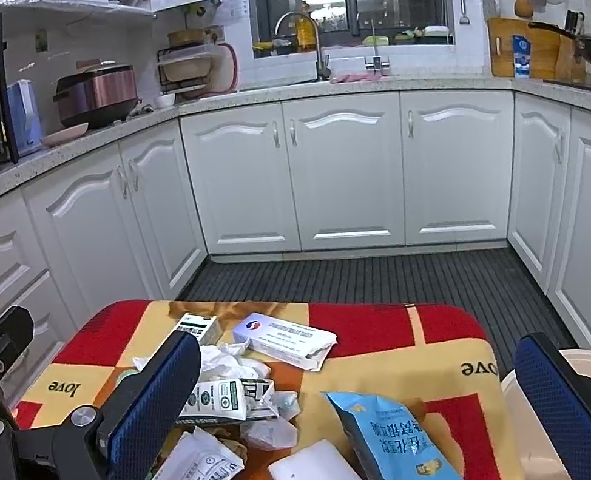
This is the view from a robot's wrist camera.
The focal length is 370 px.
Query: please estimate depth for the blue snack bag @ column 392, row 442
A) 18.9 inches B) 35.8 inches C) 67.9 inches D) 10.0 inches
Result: D
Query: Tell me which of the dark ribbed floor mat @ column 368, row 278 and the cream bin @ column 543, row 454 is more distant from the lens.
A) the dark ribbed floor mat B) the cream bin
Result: A
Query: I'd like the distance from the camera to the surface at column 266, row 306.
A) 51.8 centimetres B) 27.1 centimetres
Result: A
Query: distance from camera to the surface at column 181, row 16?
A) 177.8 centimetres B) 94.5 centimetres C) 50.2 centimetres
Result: A
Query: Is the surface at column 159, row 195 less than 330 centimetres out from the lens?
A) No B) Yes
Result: B
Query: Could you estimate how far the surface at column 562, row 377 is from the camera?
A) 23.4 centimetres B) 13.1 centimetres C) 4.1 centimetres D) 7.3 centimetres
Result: D
